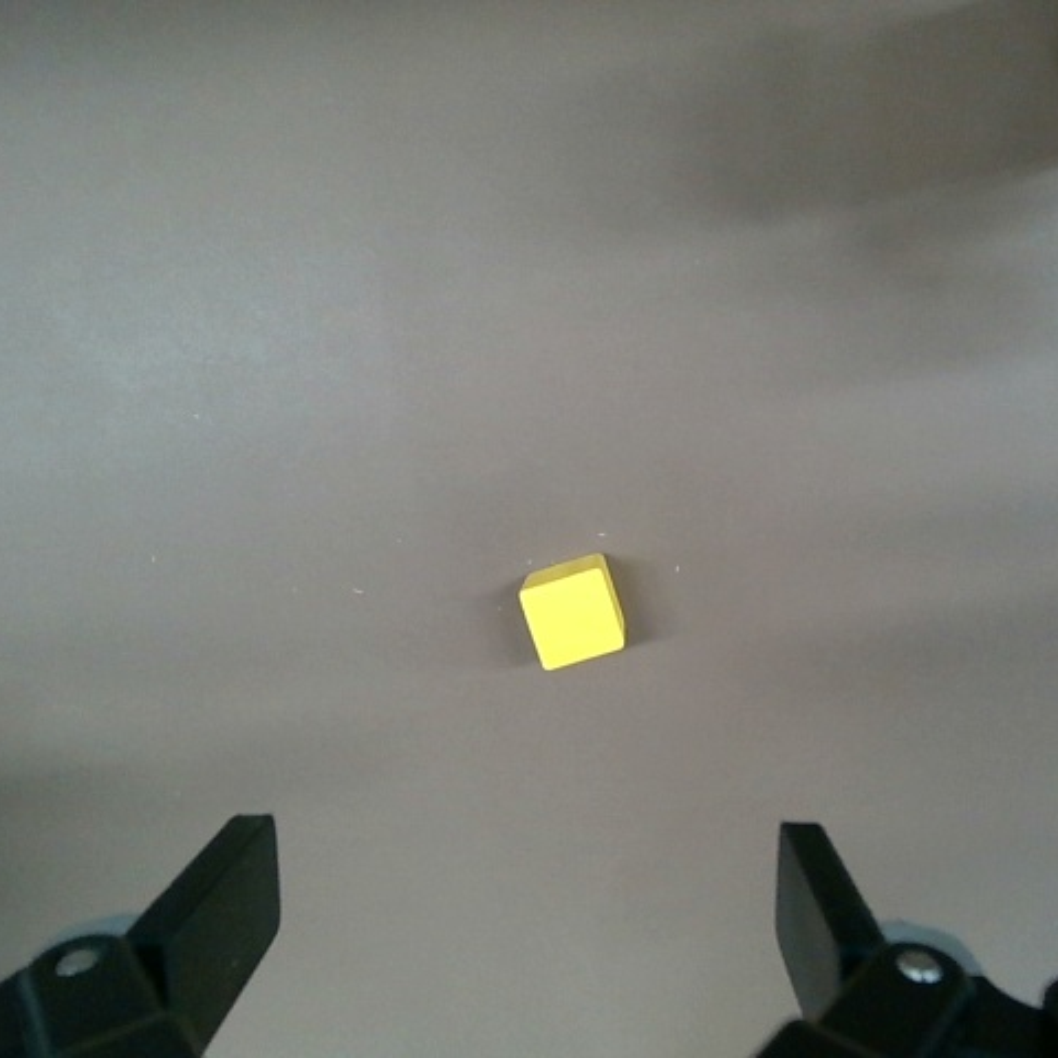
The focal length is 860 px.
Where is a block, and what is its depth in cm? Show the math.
Location: (574, 611)
Edge pixels: (528, 625), (619, 598)
Apparent size = √((619 - 528)² + (625 - 598)²) = 95 px
True size ≈ 5.3 cm
Distance from the camera = focal length × true size / apparent size = 860 × 5.3 / 95 = 48.0 cm
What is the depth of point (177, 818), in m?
0.565
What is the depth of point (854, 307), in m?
0.497
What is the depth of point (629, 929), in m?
0.569
